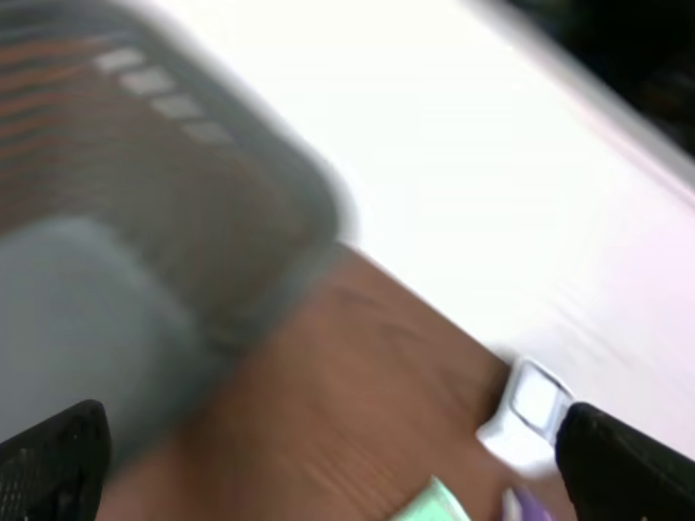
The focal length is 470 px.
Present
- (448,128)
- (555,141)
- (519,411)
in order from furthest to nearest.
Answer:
(519,411)
(448,128)
(555,141)

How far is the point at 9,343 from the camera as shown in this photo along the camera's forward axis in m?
0.411

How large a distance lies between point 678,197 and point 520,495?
15.68 inches

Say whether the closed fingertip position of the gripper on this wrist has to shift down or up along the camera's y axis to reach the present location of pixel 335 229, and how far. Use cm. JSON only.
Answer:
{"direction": "up", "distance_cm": 5.6}

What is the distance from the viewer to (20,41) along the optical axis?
0.344m

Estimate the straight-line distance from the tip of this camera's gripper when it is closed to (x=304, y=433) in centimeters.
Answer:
47.8

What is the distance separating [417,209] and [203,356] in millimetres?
353

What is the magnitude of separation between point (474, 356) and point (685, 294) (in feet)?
0.953

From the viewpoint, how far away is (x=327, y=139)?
25.97 inches

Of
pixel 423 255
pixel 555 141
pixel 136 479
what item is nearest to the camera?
pixel 136 479

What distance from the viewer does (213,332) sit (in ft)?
1.653

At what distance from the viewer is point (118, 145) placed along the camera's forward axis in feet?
1.455

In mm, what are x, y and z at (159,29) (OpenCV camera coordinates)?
(-151, -186, 370)

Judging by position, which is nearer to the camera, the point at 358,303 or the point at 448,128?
the point at 448,128

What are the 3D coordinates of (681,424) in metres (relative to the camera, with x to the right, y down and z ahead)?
(0.499, 0.246, 0.715)

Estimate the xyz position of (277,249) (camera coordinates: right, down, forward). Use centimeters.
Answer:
(-6.0, -0.9, 40.0)

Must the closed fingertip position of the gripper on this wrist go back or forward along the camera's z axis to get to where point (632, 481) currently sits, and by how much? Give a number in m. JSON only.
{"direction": "back", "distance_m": 0.020}

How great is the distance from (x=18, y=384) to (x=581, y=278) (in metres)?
0.651

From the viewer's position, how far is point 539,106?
53.8 centimetres

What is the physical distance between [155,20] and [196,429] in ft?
1.269

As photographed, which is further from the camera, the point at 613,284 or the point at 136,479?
the point at 613,284

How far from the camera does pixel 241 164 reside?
15.44 inches

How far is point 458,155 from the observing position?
603mm

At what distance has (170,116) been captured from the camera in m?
0.402

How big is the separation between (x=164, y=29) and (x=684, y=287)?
64.6 centimetres

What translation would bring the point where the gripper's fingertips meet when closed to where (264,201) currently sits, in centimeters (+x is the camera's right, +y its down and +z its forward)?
(-6.6, -8.3, 30.1)
